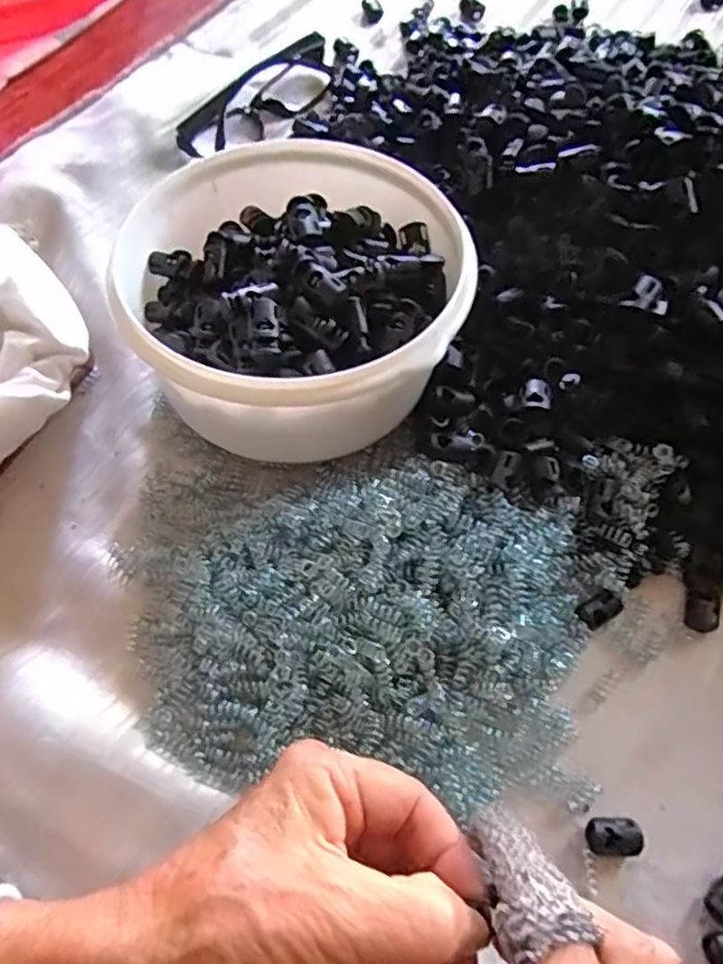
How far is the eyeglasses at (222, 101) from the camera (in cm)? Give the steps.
Endpoints: (176, 146), (324, 57)
Real size ≈ 11.3 cm
Apparent size = √((324 - 176)² + (146 - 57)²) = 173 px
Focal length ≈ 660 px
Distance from the camera = focal length × real size / apparent size = 660 × 11.3 / 173 = 43.1 cm
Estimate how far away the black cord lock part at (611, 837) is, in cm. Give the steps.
Endpoints: (585, 838), (644, 838)
Real size ≈ 2.4 cm
Apparent size = 644 - 585 = 59 px
Distance from the camera = focal length × real size / apparent size = 660 × 2.4 / 59 = 26.8 cm
